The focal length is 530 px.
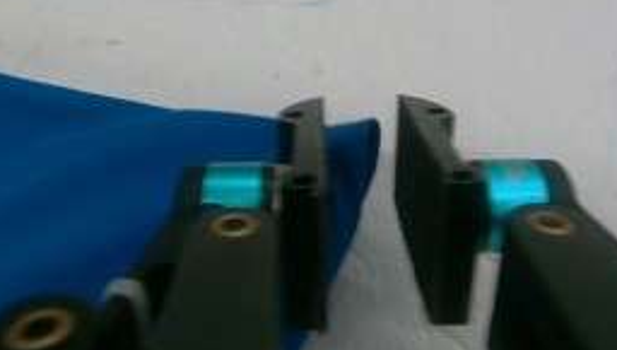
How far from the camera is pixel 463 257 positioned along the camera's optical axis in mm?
85

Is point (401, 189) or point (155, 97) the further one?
point (155, 97)

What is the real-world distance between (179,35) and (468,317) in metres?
0.134

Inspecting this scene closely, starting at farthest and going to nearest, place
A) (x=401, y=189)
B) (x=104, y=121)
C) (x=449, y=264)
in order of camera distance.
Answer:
(x=104, y=121) > (x=401, y=189) > (x=449, y=264)

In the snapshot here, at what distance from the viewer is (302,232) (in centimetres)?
7.8

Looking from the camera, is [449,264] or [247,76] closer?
[449,264]

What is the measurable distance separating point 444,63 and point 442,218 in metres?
0.077

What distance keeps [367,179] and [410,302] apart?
0.030 meters

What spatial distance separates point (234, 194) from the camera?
8.3cm

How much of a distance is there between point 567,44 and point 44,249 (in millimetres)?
147

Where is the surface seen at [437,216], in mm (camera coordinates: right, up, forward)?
(21, -7, 86)

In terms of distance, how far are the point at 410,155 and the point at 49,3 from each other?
172mm

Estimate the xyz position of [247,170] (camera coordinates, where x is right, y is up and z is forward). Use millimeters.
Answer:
(-10, 1, 85)

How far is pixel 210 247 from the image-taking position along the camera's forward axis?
2.65 inches

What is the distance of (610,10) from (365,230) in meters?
0.095

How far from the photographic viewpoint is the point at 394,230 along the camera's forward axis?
12.2cm

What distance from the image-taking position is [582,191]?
12.3cm

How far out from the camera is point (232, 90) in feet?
0.528

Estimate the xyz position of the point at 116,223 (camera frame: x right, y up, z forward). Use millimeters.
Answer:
(-47, -12, 128)

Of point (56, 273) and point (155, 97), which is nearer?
point (56, 273)

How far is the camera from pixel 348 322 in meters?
0.122

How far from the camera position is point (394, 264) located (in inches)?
4.95

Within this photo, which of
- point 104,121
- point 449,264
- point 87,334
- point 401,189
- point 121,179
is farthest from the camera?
point 104,121
